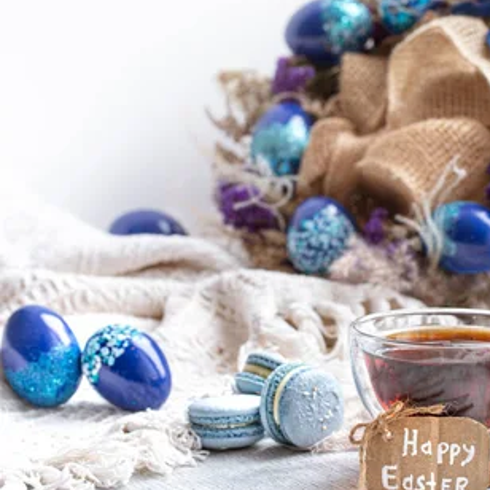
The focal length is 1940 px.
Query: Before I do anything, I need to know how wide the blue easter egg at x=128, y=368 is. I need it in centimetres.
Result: 4.2 centimetres
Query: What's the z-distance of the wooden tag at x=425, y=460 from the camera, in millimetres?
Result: 908 millimetres
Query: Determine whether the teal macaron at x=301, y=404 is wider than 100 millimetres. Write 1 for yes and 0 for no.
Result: 0
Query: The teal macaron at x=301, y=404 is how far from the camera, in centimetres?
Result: 97.9 centimetres
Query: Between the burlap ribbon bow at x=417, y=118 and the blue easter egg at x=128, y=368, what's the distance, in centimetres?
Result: 34.4 centimetres
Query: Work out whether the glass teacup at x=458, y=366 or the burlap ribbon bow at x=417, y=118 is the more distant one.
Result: the burlap ribbon bow
